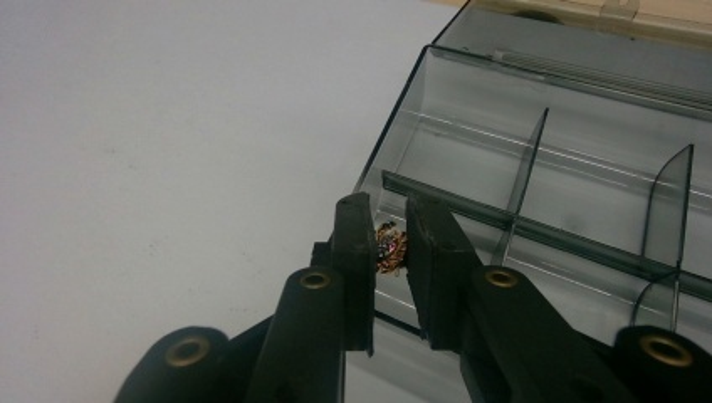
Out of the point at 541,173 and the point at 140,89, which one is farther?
the point at 140,89

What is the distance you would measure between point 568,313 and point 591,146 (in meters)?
0.087

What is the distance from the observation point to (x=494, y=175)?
18.6cm

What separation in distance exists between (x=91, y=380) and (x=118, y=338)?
0.063ft

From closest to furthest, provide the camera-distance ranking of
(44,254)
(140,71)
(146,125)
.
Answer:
(44,254)
(146,125)
(140,71)

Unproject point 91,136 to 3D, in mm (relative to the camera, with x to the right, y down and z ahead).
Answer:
(-169, -41, 232)

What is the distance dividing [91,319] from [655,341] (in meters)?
0.216

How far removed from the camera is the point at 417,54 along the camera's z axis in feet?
0.758

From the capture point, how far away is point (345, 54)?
0.238 meters

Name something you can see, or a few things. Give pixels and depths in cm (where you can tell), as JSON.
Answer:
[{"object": "clear plastic organizer box", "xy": [539, 151]}, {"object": "small gold-coloured ornament", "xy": [390, 247], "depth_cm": 9.6}]

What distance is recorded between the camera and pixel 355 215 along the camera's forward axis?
0.091m

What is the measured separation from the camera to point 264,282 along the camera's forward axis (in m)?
0.175

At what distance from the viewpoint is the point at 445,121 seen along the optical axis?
0.203m

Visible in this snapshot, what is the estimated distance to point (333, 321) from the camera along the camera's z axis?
0.061 metres

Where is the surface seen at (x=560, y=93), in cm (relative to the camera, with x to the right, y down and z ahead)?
(11.2, -5.9, 19.9)

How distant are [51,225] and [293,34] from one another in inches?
7.45

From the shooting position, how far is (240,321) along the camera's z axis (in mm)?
168

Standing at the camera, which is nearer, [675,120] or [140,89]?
[675,120]
